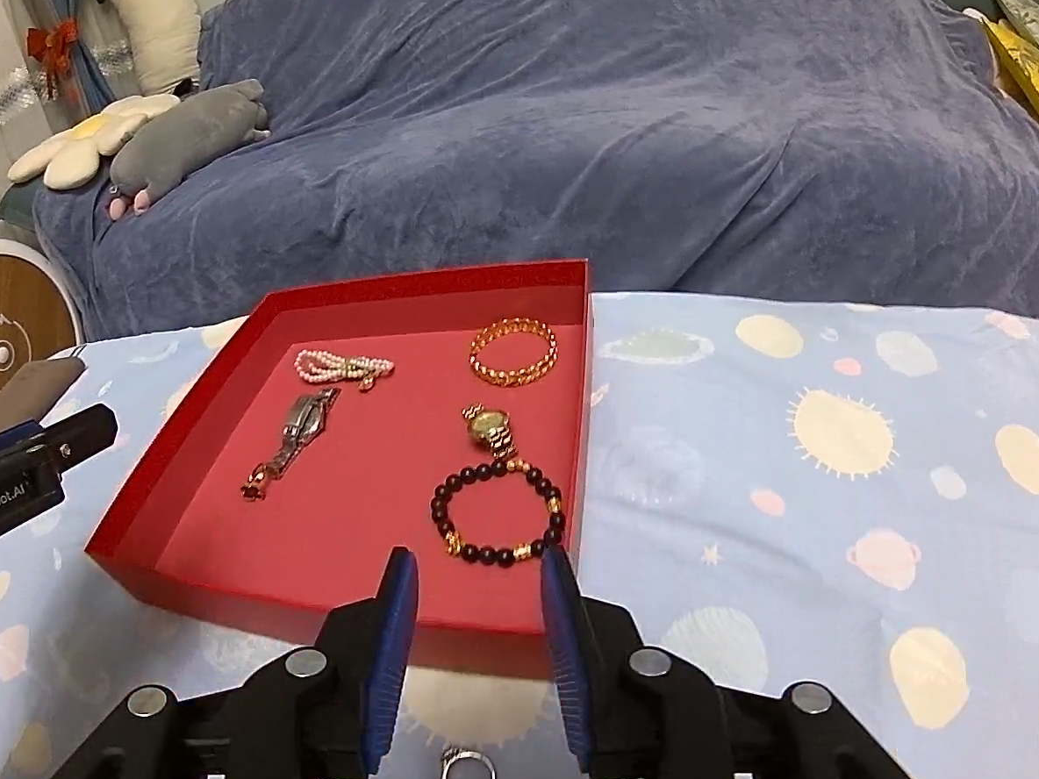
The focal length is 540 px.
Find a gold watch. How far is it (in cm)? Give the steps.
Location: (488, 425)
Edges: (481, 404), (502, 460)
Size in the image = √((502 − 481)² + (460 − 404)²) = 60 px
Actual size ≈ 3.3 cm
Distance from the camera = focal length × actual size ÷ size in the image = 540 × 3.3 ÷ 60 = 29.7 cm
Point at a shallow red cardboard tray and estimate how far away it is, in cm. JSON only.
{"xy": [181, 537], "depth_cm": 28.3}
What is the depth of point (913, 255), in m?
0.595
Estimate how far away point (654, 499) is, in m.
0.245
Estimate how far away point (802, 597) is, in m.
0.191
